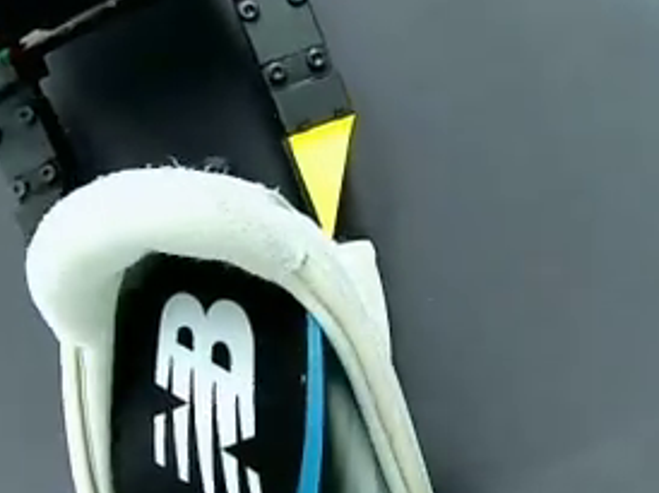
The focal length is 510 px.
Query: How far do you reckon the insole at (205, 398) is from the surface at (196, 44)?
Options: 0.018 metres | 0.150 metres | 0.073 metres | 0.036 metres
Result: 0.150 metres
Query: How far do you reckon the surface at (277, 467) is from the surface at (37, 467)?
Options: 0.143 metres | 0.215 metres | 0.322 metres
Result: 0.143 metres
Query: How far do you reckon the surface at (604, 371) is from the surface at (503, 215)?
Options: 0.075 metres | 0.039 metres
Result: 0.075 metres
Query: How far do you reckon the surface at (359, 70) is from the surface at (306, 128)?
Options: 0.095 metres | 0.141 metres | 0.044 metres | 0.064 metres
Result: 0.064 metres
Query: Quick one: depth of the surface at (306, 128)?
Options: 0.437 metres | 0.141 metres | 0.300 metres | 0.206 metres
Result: 0.141 metres
